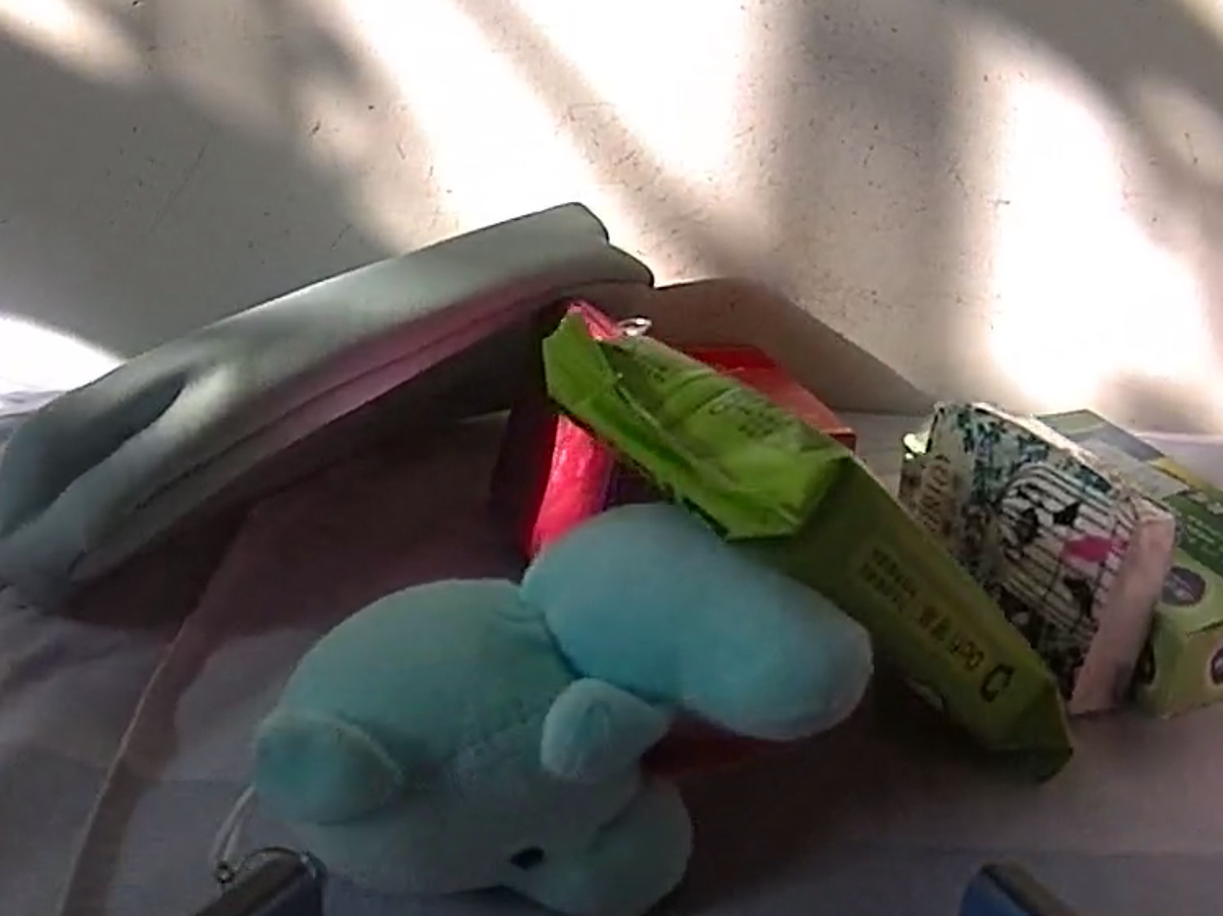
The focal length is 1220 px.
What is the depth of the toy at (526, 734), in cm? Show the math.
Real size ≈ 8.8 cm
Endpoints: (372, 888), (722, 541)
Size in pixels = √((722 − 372)² + (888 − 541)²) = 493 px
Depth = focal length × real size / size in pixels = 1220 × 8.8 / 493 = 21.8 cm
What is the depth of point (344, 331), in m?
0.302
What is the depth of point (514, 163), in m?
0.423
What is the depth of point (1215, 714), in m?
0.289
